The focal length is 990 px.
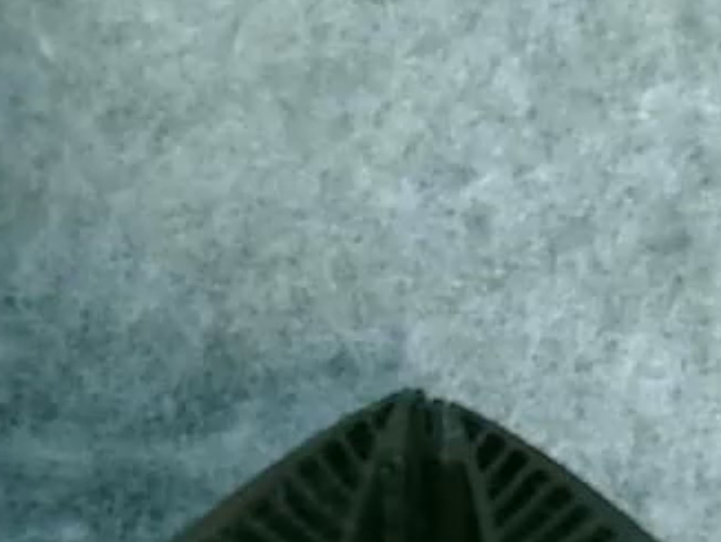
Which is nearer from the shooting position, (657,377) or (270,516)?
(270,516)

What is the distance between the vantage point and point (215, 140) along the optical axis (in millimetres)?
146

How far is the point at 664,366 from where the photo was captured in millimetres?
132

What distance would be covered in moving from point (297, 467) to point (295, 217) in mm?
44

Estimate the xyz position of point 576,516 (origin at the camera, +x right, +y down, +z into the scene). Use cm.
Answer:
(2.2, 2.5, 10.1)

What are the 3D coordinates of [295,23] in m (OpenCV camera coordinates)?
(-0.009, -0.036, 0.145)

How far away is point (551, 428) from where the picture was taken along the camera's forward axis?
5.28 inches

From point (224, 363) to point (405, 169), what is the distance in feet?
0.12

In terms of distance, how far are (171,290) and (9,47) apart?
0.04 m

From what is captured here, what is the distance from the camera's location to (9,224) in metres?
0.15

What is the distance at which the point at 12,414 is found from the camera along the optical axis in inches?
5.79

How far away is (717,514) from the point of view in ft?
0.42

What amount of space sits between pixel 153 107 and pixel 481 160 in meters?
0.05

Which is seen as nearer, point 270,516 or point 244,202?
point 270,516

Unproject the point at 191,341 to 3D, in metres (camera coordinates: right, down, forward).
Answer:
(-0.023, 0.010, 0.143)

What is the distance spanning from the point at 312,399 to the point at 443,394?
0.059 ft

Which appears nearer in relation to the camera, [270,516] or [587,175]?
[270,516]

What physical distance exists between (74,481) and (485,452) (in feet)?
0.20

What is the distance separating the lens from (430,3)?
0.467ft

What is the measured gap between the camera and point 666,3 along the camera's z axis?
0.14 m

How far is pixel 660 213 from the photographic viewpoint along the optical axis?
0.13 m
